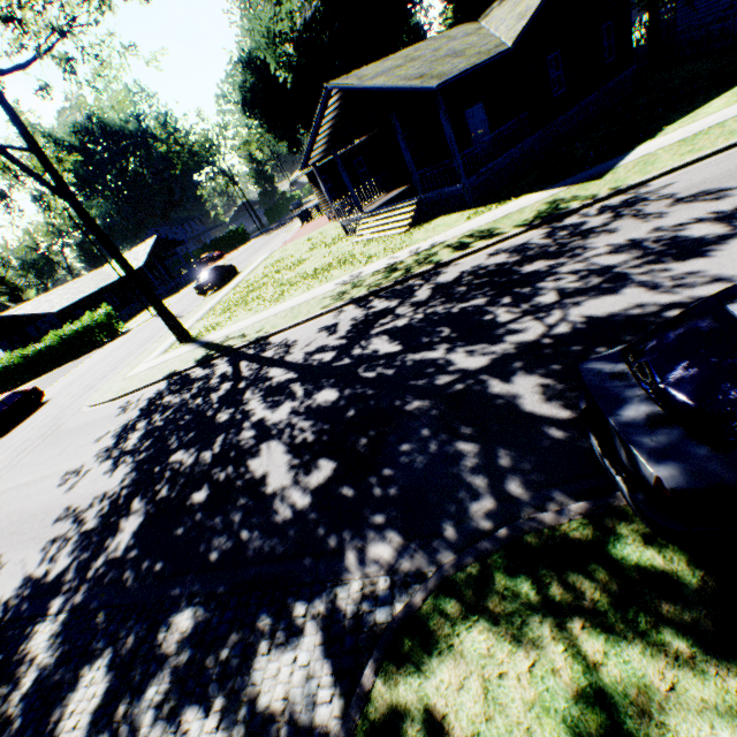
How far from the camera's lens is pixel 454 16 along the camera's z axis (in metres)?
34.9

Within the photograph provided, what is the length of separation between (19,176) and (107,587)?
709 inches

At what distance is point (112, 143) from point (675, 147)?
312 feet

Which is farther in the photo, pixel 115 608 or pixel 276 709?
pixel 115 608

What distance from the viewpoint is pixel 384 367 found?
7.88 m

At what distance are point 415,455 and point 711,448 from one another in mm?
3390

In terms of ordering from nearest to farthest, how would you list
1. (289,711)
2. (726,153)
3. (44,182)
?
(289,711) → (726,153) → (44,182)

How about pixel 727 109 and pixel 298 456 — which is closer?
pixel 298 456

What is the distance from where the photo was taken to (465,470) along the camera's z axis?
4785 mm

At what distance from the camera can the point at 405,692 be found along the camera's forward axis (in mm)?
3117

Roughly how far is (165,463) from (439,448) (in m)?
6.98

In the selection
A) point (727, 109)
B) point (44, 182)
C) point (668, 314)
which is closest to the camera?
point (668, 314)

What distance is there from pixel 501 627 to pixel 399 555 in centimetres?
132

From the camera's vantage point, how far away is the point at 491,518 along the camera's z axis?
162 inches

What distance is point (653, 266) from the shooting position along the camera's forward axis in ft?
21.5

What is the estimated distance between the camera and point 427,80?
515 inches

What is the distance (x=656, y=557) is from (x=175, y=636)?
5439mm

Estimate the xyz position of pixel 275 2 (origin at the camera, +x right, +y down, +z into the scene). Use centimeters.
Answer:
(-722, -2848, 2870)

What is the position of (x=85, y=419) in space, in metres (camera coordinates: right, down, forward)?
(-11.90, 2.16, 15.52)

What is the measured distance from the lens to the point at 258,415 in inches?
343

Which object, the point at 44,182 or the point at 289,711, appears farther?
the point at 44,182

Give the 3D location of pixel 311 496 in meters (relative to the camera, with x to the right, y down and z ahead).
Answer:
(-0.88, 1.97, 5.67)

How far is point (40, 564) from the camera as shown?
7.59 m
